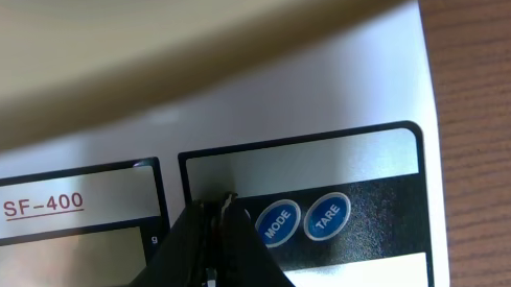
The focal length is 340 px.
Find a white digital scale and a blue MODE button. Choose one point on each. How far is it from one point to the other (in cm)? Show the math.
White digital scale: at (46, 216), depth ≈ 9.5 cm
Blue MODE button: at (278, 221), depth ≈ 9.6 cm
Offset across the image ≈ 6.5 cm
Depth offset = 9.6 - 9.5 = 0.1 cm
Total distance = √(offset across the image² + depth offset²) = √(6.5² + 0.1²) = 6.5 cm
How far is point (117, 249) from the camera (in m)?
0.10
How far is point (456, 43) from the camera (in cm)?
11.5
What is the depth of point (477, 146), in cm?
11.4
